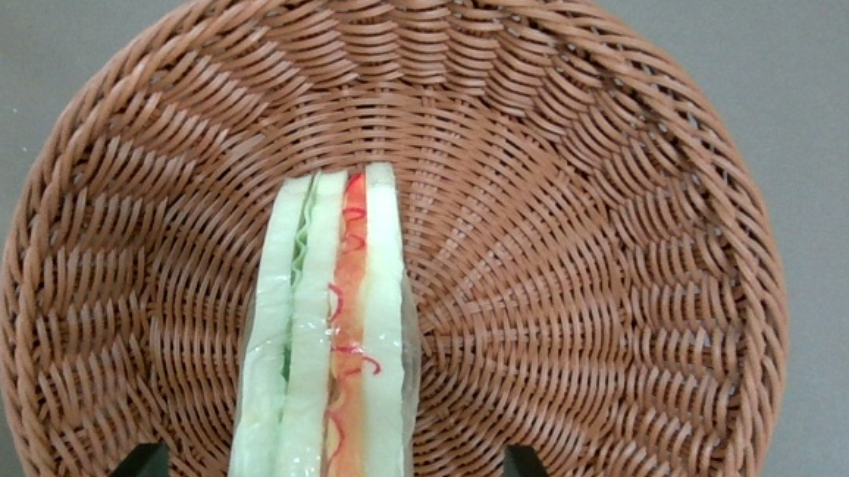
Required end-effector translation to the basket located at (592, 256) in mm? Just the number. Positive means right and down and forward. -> [102, -45, 88]
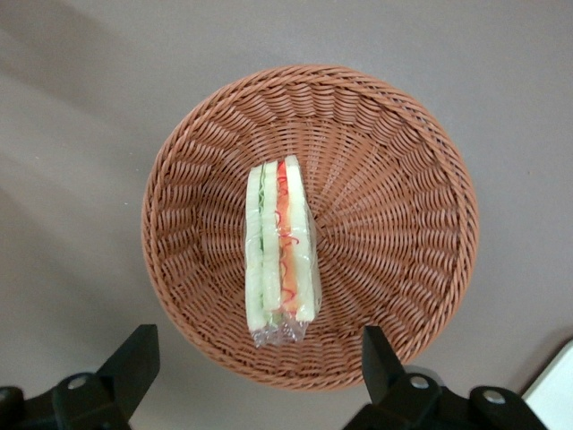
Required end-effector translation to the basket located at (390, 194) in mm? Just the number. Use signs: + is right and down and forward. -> [109, -48, 171]
